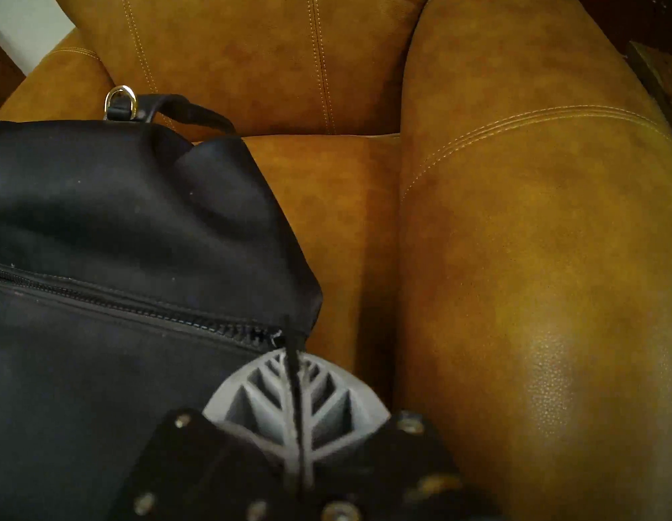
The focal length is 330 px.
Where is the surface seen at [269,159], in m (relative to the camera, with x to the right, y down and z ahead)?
(-0.091, -0.144, 0.449)

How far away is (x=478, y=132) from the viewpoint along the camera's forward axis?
25.1cm

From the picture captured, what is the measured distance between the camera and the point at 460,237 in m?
0.228

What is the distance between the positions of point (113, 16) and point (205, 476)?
0.638 m

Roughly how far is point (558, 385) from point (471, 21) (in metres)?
0.345

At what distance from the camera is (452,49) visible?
312 mm

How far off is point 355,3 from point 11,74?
2.585 metres

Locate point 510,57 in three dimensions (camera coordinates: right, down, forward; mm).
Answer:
(152, -173, 263)

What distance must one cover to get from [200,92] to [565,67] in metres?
0.473

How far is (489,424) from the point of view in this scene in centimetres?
16.9

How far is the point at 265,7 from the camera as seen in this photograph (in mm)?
382

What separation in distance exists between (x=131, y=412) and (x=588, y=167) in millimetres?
290

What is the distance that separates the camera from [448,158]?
0.867 feet

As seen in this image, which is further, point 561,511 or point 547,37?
point 547,37

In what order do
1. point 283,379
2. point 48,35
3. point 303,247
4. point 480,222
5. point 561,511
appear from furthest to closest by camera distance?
point 48,35 → point 303,247 → point 480,222 → point 561,511 → point 283,379

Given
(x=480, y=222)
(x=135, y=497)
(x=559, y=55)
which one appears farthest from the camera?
(x=559, y=55)

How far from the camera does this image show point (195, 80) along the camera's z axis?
459mm

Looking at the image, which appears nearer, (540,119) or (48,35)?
(540,119)

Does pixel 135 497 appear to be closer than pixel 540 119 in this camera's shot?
Yes

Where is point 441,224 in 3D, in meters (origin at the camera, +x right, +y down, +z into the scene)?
(0.079, -0.027, 0.247)

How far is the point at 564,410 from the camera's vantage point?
0.150 metres

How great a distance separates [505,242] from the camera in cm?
20.5

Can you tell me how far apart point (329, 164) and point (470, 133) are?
8.14 inches
